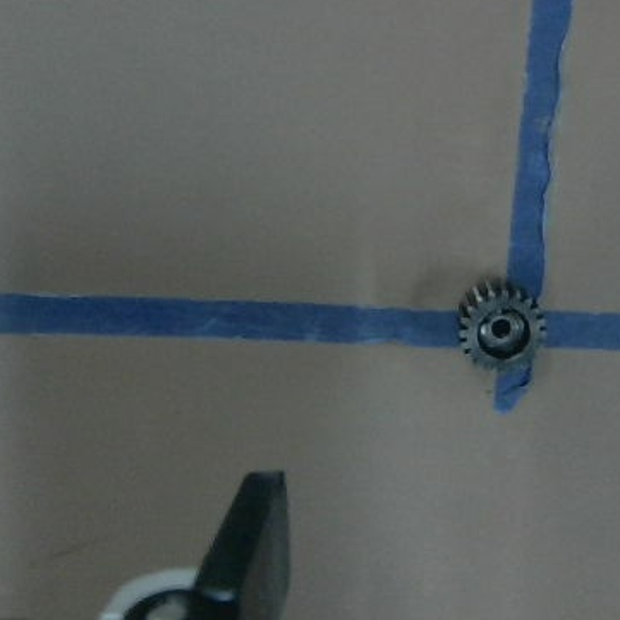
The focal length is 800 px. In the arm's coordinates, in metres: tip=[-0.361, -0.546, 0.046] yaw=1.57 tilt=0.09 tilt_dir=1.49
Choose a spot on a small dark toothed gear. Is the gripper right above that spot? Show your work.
Small dark toothed gear: at (502, 323)
Going straight down, the gripper lands at: (461, 409)
Offset right in the picture ≈ 0.010 m
Offset up in the picture ≈ 0.024 m
Picture right, in the arm's axes = (cos(yaw), sin(yaw)) = (cos(1.57), sin(1.57)) = (0.001, 1.000)
Picture up, in the arm's axes = (-sin(yaw), cos(yaw)) = (-1.000, 0.001)
Move = offset right * picture right + offset up * picture up = 0.010 * (0.001, 1.000) + 0.024 * (-1.000, 0.001) = (-0.024, 0.010) m
Goal = tip + move = (-0.361, -0.546) + (-0.024, 0.010) = (-0.385, -0.536) m
Length of the move = sqrt((-0.024)^2 + 0.010^2) = 0.026 m
Lined up (within 0.02 m)? 0.026 >= 0.02, so no
